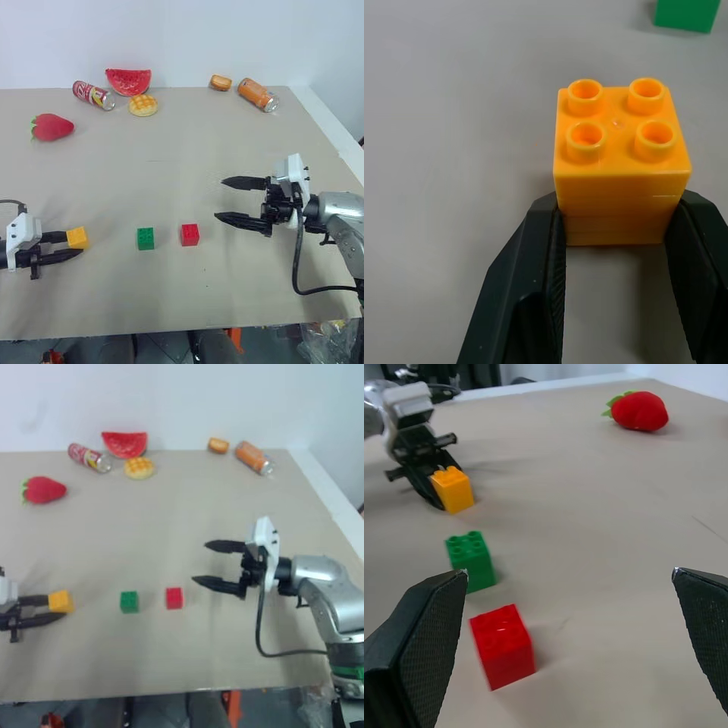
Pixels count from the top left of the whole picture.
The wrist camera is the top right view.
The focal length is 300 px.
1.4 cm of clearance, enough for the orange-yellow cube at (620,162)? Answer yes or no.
no
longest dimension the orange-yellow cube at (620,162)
around 4.8 cm
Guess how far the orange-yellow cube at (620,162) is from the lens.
Depth: 7.1 cm.
